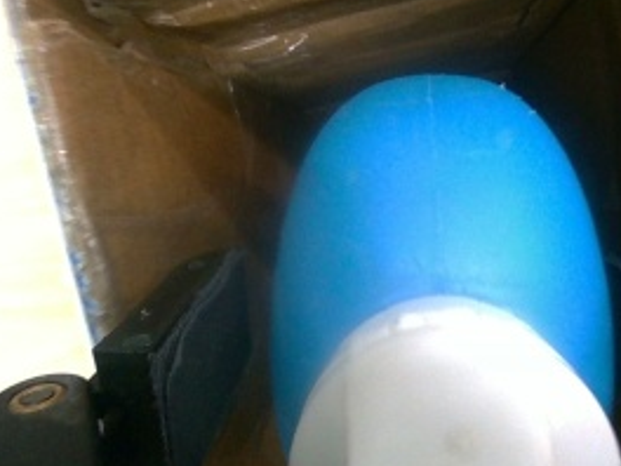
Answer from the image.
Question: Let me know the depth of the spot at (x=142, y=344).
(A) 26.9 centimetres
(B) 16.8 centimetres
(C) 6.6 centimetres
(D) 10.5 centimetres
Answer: C

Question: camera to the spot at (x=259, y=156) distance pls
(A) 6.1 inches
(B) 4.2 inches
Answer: A

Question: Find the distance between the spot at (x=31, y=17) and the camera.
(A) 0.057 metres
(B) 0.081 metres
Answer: B

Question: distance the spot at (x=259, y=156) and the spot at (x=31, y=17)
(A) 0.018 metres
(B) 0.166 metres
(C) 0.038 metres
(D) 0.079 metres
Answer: D

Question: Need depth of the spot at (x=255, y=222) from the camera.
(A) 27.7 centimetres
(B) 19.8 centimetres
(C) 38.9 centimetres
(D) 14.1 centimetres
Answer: D

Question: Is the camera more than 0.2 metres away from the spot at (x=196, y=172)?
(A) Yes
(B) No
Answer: B

